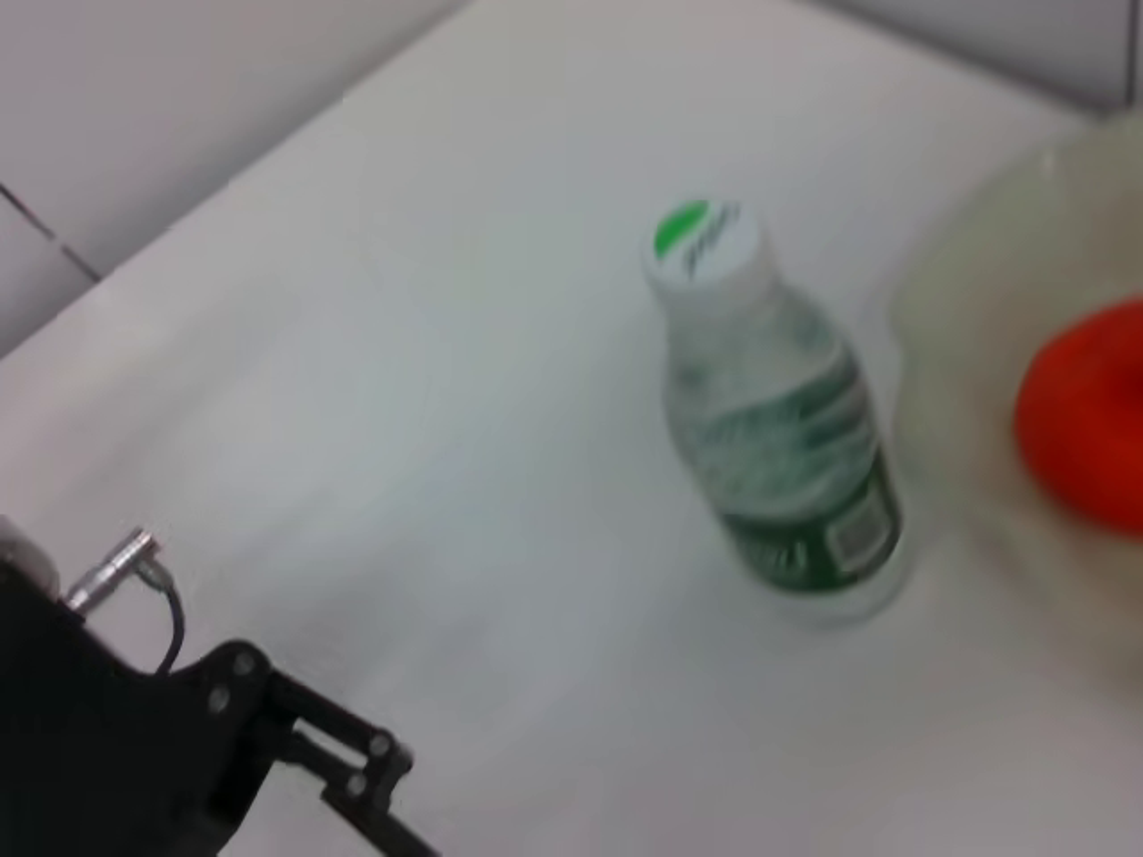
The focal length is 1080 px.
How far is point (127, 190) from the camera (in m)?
0.68
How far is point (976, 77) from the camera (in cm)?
51.4
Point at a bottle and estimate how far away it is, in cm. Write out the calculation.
Pixel: (768, 406)
Endpoints: (675, 445), (861, 380)
Apparent size = √((861 - 675)² + (445 - 380)²) = 197 px
Actual size ≈ 5.5 cm
Depth = focal length × actual size / apparent size = 1080 × 5.5 / 197 = 30.2 cm
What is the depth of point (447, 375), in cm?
52.4
